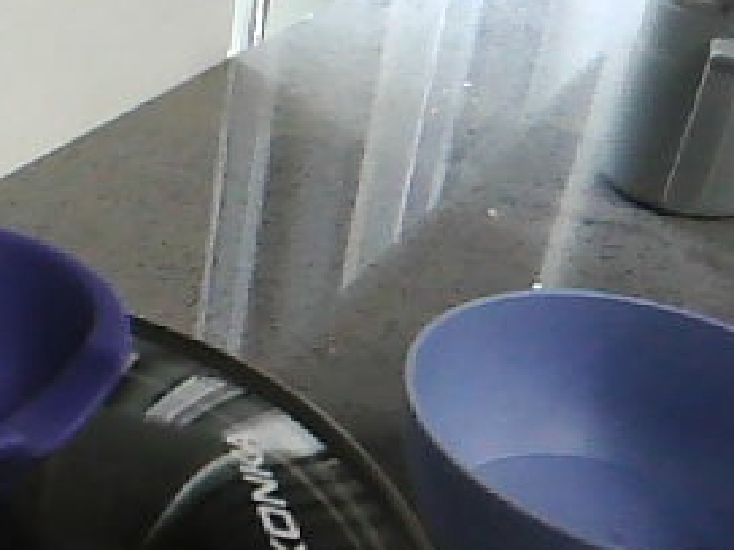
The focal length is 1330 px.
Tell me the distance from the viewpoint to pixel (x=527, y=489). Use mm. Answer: 481 millimeters
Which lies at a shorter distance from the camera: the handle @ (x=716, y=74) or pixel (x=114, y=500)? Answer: pixel (x=114, y=500)
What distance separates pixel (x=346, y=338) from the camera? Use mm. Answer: 560 millimeters
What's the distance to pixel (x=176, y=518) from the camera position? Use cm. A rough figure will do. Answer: 21 centimeters
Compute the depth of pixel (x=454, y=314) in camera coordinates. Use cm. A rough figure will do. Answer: 47 centimeters
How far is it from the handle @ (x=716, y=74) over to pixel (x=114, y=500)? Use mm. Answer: 525 millimeters
